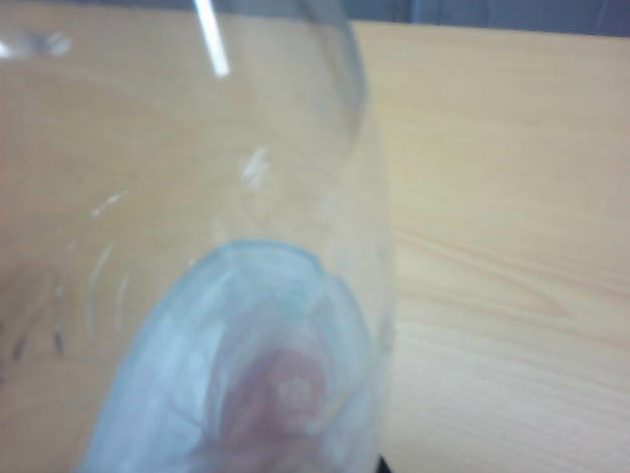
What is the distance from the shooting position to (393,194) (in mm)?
327

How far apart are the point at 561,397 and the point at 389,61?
1.239ft

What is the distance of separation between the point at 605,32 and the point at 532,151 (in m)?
1.43

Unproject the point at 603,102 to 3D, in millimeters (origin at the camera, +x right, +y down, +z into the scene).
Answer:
(243, -113, 383)

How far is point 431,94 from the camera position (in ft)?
1.39

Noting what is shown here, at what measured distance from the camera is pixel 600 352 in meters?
0.22

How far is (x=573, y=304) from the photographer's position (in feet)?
0.80

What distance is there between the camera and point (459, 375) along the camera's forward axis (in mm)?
223

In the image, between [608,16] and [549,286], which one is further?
[608,16]

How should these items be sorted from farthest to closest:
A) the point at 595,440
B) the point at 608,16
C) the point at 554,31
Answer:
the point at 554,31 → the point at 608,16 → the point at 595,440

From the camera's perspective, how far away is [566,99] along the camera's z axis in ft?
1.29

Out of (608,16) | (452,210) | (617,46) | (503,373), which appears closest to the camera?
(503,373)

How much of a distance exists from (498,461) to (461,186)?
0.19 metres

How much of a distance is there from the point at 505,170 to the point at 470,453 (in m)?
0.21

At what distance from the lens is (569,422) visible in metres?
0.20

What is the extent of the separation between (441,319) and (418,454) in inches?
2.88

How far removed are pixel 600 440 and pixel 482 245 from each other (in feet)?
0.40

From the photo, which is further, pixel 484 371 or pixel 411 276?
pixel 411 276

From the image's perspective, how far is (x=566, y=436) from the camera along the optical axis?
19.8 centimetres

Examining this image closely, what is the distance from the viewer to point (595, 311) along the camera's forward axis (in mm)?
240

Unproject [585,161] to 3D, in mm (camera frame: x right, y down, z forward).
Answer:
(196, -54, 330)

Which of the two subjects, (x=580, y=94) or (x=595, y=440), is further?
(x=580, y=94)

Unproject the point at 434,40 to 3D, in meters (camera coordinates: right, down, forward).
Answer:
(0.133, -0.219, 0.507)
